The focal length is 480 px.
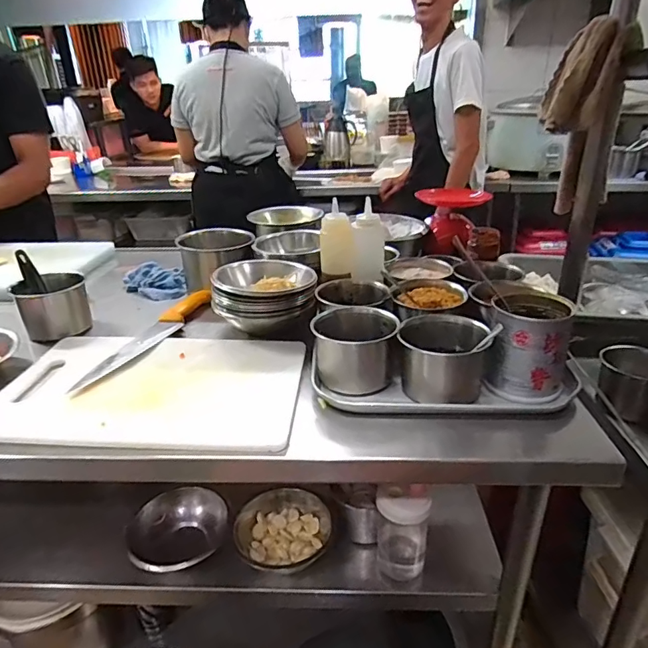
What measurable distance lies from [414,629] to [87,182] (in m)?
2.451

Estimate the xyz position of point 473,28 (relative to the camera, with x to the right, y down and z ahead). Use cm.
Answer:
(70.1, -138.1, 226.0)

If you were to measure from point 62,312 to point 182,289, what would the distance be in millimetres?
242

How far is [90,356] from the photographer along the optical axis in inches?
28.92

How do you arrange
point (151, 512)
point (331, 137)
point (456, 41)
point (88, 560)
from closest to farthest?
point (151, 512)
point (88, 560)
point (456, 41)
point (331, 137)

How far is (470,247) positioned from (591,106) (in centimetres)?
29.0

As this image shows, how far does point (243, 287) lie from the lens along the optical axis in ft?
2.690

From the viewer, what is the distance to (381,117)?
254.2 centimetres

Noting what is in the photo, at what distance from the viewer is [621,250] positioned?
205.4 centimetres

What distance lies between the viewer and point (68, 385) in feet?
2.193

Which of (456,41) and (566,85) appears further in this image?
(456,41)

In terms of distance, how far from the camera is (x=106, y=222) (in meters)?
2.285

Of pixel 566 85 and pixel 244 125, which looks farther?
pixel 244 125

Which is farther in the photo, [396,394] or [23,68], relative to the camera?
[23,68]

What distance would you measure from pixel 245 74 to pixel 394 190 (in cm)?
69.7

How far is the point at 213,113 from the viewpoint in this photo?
1634 mm

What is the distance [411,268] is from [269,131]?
1.059 meters

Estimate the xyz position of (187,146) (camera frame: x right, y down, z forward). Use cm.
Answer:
(-49.3, -64.1, 174.4)

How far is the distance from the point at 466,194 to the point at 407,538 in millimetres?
720

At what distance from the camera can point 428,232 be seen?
107.5 cm

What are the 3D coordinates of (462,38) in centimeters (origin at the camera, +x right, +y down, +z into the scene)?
(43.7, -90.2, 152.4)

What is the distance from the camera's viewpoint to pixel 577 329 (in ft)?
3.266

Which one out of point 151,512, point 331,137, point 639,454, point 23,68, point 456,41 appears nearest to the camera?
point 639,454
